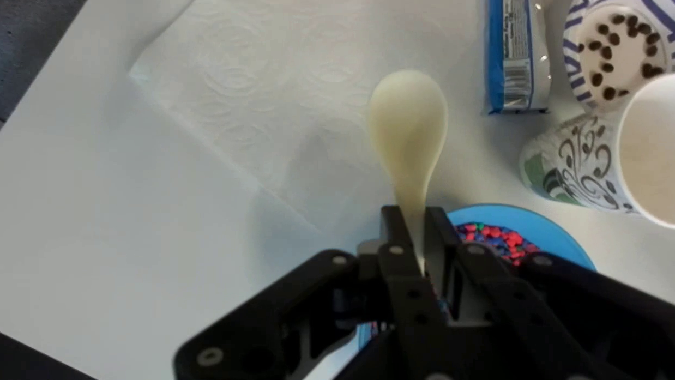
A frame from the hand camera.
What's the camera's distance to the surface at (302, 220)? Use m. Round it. It's roughly 0.31 m from the lens.
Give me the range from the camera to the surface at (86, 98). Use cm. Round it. Its depth is about 28 cm.
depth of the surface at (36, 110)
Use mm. Roughly 279 mm.
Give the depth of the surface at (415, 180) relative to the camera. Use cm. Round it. Looks like 18 cm.
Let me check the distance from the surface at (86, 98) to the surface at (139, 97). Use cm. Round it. That's roughly 4 cm.
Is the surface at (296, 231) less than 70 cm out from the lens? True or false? true
